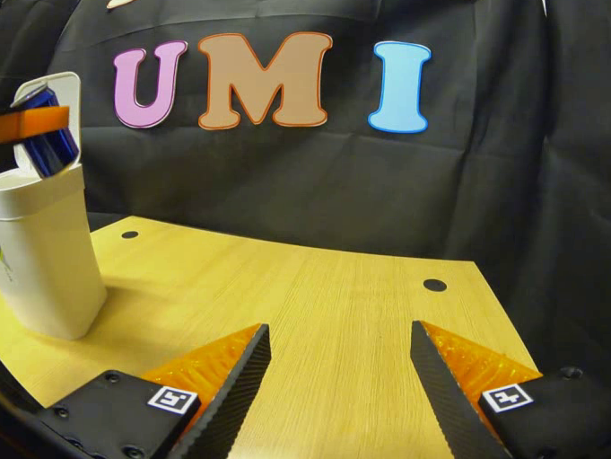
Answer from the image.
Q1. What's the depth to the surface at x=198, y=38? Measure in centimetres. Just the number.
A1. 67.0

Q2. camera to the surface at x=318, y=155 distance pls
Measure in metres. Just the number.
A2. 0.759

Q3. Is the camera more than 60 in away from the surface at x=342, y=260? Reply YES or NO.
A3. NO

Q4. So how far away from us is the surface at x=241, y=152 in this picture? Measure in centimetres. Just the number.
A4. 78.3

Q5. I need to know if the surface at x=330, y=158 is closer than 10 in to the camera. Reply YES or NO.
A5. NO

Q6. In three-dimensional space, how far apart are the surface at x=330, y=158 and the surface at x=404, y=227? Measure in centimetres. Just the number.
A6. 29.6

